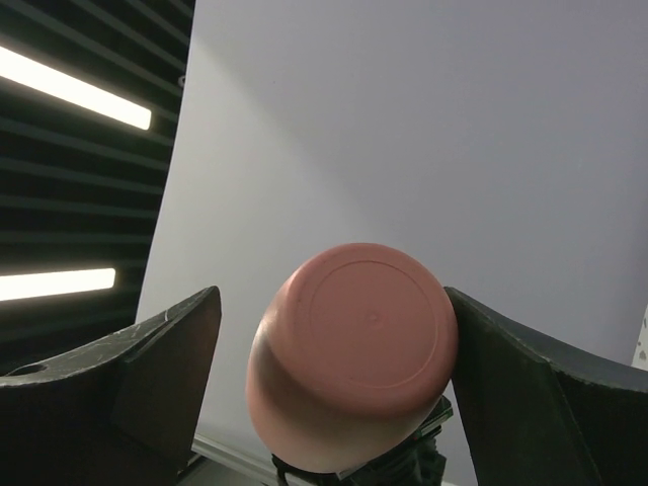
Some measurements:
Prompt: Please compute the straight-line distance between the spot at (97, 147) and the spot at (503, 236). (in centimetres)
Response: roughly 204.1 cm

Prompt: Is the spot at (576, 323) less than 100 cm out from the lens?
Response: yes

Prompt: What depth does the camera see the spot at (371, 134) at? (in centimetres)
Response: Around 72.7 cm.

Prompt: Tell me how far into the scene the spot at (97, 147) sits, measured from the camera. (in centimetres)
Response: About 198.9 cm.

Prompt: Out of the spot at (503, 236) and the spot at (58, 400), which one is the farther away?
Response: The more distant is the spot at (503, 236).

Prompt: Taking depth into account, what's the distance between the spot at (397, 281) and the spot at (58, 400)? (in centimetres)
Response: Roughly 8.6 cm.

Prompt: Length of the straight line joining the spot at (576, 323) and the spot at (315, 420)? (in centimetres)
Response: The distance is about 65.5 cm.

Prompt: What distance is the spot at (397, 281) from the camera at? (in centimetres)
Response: I'd estimate 11.9 cm.

